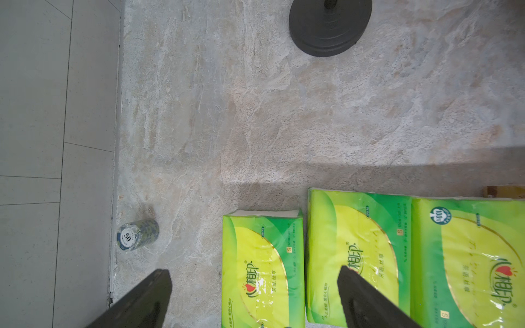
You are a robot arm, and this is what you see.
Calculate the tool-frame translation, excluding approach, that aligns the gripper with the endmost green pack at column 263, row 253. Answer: Right: 0.9 cm, down: 7.6 cm
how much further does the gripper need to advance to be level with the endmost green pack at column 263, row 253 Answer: 7.9 cm
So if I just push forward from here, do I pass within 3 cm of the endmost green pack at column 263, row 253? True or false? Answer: False
